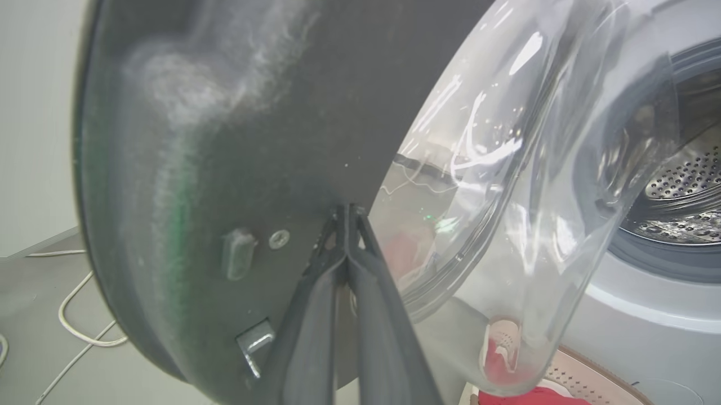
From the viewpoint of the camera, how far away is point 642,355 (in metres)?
0.452

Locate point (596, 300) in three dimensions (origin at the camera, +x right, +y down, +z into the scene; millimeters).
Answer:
(406, 179, 453)

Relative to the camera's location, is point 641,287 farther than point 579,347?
No

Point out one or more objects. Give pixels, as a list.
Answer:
- white cable (62, 315)

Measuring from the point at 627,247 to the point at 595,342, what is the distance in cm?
20.6

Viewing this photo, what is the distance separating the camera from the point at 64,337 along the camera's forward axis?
52.1 cm

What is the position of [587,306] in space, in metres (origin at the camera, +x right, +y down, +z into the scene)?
(0.401, 0.196, 0.467)

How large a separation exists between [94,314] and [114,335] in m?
0.084

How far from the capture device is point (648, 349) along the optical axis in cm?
44.1

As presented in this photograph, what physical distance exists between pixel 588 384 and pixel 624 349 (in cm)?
9.3

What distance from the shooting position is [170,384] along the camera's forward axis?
48.4 centimetres

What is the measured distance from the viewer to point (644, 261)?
406 mm

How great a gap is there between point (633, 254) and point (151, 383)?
0.844 metres

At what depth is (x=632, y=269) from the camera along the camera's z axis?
1.373 ft

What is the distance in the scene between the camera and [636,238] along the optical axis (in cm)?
41.6

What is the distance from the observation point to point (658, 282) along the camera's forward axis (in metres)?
0.406
